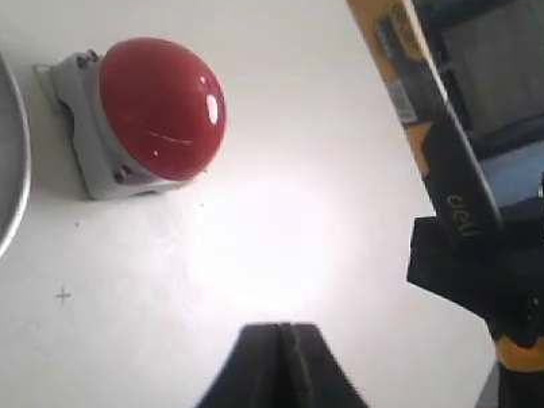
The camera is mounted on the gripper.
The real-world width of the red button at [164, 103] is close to 7 cm.
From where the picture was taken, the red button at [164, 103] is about 37 cm away.
